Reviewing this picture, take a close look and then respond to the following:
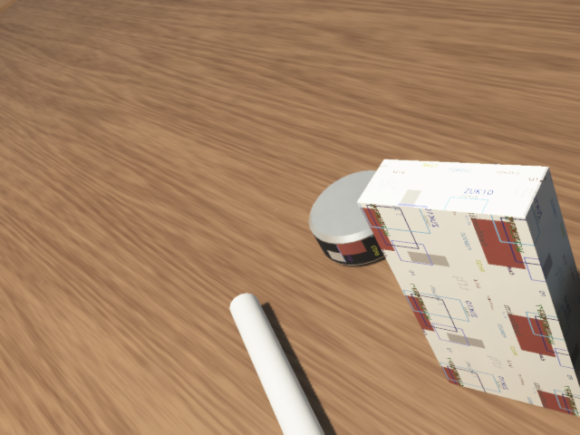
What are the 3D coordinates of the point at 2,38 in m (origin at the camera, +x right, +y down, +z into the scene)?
(-0.628, -0.391, 1.577)

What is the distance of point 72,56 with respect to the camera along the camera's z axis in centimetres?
128.8

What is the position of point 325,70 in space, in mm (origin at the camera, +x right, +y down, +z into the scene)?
(42, -174, 855)

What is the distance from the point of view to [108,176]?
90.0cm

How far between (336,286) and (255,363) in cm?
9.7

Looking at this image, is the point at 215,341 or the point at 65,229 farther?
the point at 65,229

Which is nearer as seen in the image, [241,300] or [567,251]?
[567,251]

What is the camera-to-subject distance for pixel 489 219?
33.4 centimetres

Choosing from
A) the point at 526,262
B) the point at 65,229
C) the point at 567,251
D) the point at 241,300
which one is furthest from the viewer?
the point at 65,229

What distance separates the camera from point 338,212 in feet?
1.966

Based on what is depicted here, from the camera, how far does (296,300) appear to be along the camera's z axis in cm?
59.8

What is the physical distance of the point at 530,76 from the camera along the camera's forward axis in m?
0.678

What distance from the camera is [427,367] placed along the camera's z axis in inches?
19.51

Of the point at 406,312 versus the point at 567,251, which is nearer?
the point at 567,251

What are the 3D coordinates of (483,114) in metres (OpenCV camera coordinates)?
(0.179, -0.095, 0.667)

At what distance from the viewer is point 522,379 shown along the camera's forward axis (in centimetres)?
42.6

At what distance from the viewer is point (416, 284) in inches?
16.06

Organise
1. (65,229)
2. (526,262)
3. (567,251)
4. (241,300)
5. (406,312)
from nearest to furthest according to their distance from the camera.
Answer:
(526,262)
(567,251)
(406,312)
(241,300)
(65,229)

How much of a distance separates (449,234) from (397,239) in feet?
0.115

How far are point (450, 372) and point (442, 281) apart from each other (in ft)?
0.330

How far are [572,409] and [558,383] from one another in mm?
26

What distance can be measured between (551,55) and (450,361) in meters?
0.368

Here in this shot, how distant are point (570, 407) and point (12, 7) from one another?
1.674 m
